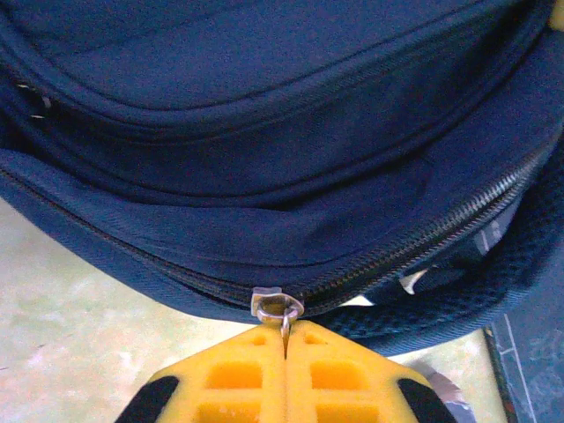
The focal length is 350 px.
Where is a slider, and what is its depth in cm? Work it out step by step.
Position in the image: (275, 304)
Opposite edges: (252, 293), (293, 321)
Span in pixels = √((293 - 252)² + (321 - 293)²) = 50 px
True span ≈ 1.3 cm
Depth = focal length · true span / span in pixels = 350 · 1.3 / 50 = 9.1 cm
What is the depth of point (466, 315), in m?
0.109
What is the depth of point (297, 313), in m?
0.092
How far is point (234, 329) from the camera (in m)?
0.165
